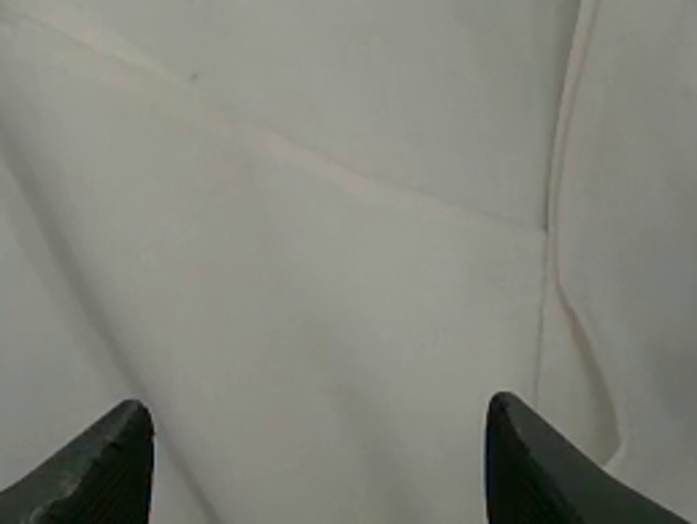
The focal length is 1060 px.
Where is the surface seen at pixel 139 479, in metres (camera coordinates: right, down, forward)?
(-0.027, 0.028, 0.137)

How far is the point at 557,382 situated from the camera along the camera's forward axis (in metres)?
0.308

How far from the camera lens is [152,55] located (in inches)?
12.71

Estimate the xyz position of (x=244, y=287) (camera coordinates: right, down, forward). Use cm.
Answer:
(-2.9, 0.7, 29.7)

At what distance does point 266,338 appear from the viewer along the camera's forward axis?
29.2 centimetres

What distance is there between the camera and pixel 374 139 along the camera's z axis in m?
0.329

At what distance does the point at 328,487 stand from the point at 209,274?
2.66 inches

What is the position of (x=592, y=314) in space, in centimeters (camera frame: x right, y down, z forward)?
(7.3, 1.6, 32.1)

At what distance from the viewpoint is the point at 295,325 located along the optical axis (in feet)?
0.970

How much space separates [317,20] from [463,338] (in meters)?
0.116

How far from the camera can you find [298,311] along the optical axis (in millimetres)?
297

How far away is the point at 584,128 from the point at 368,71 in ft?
0.242

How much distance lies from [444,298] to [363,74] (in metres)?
0.079

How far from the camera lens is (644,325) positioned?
324 millimetres

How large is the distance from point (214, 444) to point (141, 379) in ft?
0.085

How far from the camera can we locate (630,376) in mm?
315

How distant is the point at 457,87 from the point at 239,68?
0.072m

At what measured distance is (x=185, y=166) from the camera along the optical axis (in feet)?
1.013
